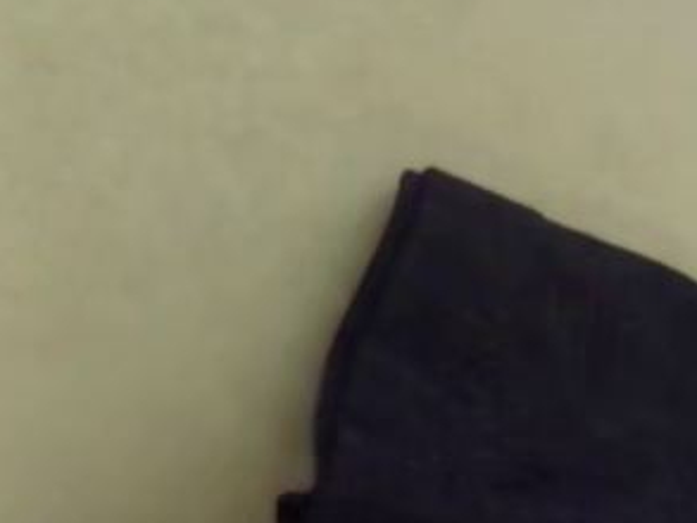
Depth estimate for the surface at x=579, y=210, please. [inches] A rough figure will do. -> roughly 7 inches
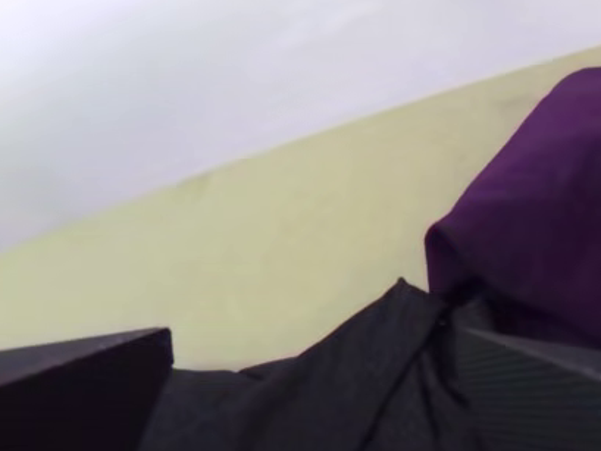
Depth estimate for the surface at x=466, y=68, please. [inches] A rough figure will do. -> roughly 19 inches
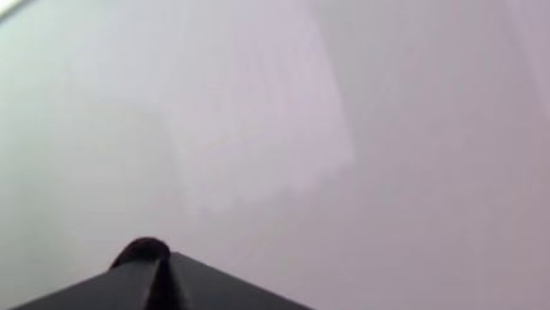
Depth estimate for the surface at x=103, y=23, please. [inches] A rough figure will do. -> roughly 35 inches
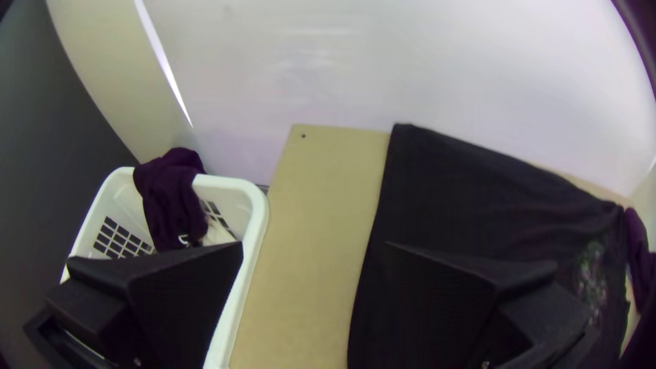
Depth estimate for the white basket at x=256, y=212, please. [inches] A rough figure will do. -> roughly 11 inches
